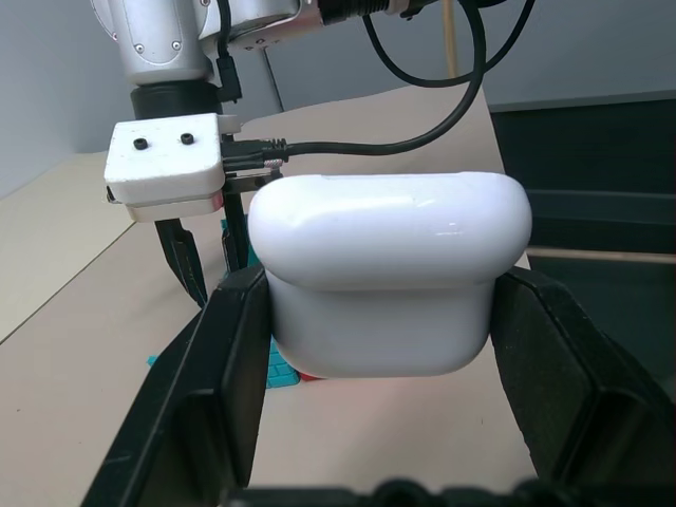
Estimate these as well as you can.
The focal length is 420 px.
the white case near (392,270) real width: 5 centimeters
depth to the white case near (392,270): 7 centimeters
